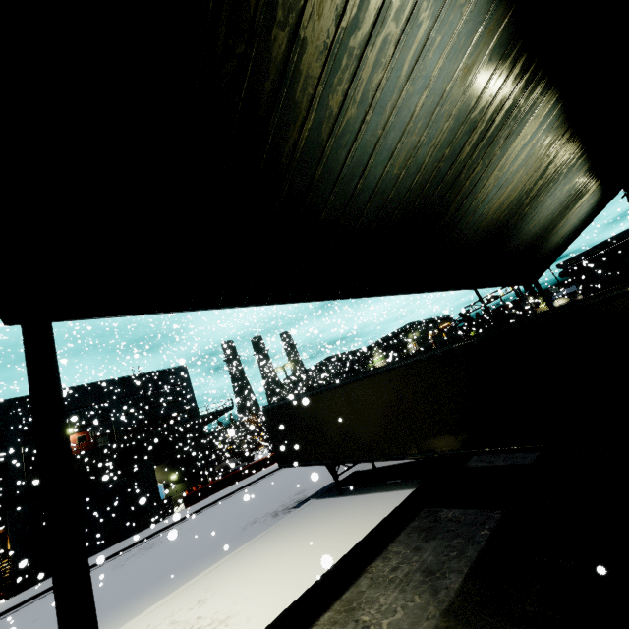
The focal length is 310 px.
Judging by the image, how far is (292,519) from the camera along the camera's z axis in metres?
11.4

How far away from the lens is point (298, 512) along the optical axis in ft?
39.3

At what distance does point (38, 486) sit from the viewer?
28.0 meters

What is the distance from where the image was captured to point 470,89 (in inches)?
207

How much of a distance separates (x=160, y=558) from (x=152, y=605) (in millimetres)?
7586

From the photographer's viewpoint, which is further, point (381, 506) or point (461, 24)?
point (381, 506)

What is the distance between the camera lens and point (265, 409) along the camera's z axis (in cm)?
1484

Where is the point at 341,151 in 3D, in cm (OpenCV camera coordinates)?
(39, -236, 457)

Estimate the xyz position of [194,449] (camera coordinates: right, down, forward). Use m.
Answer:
(-13.61, 15.28, 35.56)

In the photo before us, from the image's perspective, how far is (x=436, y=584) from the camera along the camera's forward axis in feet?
19.7

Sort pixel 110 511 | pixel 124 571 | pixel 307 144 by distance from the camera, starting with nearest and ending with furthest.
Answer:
pixel 307 144
pixel 124 571
pixel 110 511

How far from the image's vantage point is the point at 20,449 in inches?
1113

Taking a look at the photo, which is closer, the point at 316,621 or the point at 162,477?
the point at 316,621

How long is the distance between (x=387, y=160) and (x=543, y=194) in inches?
332

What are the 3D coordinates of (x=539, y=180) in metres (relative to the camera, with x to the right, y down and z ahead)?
(6.77, -4.05, 9.48)

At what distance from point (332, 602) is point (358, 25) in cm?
972

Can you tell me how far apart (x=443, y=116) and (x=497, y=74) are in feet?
4.09

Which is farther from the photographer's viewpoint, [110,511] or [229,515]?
[110,511]

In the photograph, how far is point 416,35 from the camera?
13.3 ft

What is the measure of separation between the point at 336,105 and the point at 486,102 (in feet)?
11.4

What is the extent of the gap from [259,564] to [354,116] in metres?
10.7

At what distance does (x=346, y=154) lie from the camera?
4656mm

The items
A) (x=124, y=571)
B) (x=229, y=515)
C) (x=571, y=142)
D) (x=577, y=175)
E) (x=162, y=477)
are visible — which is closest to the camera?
(x=571, y=142)
